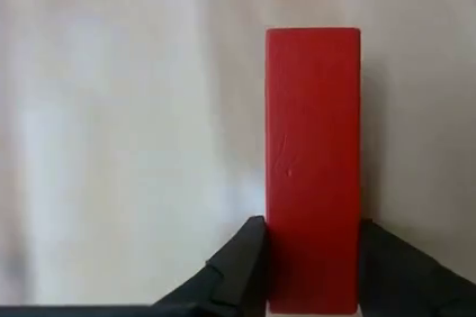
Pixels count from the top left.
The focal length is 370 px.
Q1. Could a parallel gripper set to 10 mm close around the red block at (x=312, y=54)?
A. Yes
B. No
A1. B

